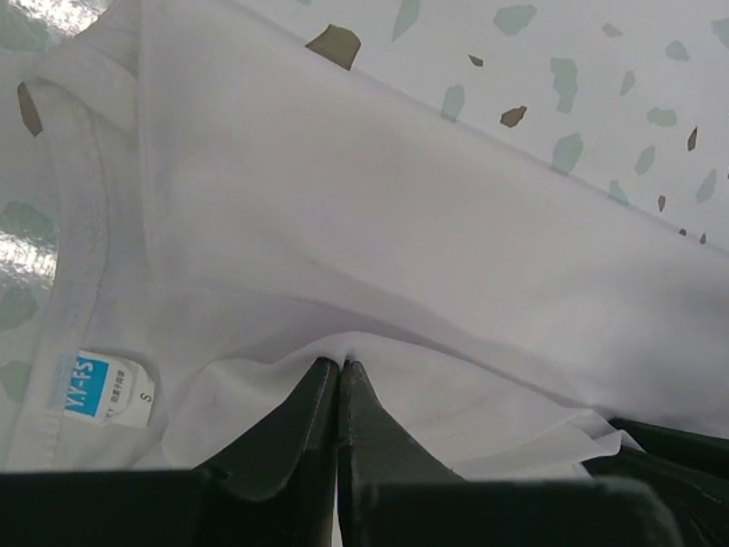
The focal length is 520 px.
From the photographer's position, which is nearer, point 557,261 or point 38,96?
point 38,96

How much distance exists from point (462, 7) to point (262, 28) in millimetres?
64

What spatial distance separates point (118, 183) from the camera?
0.16 m

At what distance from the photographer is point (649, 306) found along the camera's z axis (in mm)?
220

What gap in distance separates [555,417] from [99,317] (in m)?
0.18

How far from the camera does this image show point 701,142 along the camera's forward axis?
0.675 ft

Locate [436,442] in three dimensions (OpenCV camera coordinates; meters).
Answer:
(0.028, 0.066, 0.203)

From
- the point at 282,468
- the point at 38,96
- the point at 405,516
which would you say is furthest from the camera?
the point at 38,96

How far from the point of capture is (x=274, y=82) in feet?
0.52

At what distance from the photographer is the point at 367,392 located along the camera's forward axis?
0.11m

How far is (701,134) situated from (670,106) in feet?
0.07

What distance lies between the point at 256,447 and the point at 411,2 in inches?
5.59

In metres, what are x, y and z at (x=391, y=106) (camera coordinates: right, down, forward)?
(0.009, -0.054, 0.170)

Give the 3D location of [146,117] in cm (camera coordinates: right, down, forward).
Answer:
(-6.3, -4.5, 15.2)

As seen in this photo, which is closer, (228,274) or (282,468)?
(282,468)

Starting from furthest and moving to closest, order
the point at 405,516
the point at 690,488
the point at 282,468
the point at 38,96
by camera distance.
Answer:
1. the point at 690,488
2. the point at 38,96
3. the point at 282,468
4. the point at 405,516

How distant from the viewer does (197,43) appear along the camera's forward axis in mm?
150

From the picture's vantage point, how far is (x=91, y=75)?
146mm

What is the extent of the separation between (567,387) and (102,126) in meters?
0.20

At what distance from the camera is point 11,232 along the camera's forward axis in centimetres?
15.3

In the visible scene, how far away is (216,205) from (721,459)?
213mm

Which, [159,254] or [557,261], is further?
[557,261]

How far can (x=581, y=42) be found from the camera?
18.1cm
